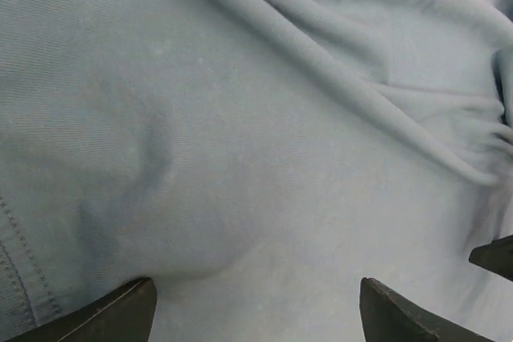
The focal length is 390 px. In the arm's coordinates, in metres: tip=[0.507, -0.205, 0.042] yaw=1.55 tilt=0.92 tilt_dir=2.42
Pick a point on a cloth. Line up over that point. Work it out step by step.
Cloth: at (257, 146)
Spot straight below the gripper: (213, 266)
Offset right in the picture ≈ 0.026 m
Offset up in the picture ≈ 0.053 m
Picture right, in the arm's axes = (cos(yaw), sin(yaw)) = (cos(1.55), sin(1.55)) = (0.021, 1.000)
Picture up, in the arm's axes = (-sin(yaw), cos(yaw)) = (-1.000, 0.021)
Move = offset right × picture right + offset up × picture up = 0.026 × (0.021, 1.000) + 0.053 × (-1.000, 0.021) = (-0.052, 0.027) m
New position = tip + move = (0.507, -0.205) + (-0.052, 0.027) = (0.455, -0.178) m
Distance to move = √((-0.052)² + 0.027²) = 0.059 m
Lined up before the move (within 0.02 m)? 0.059 ≥ 0.02, so no
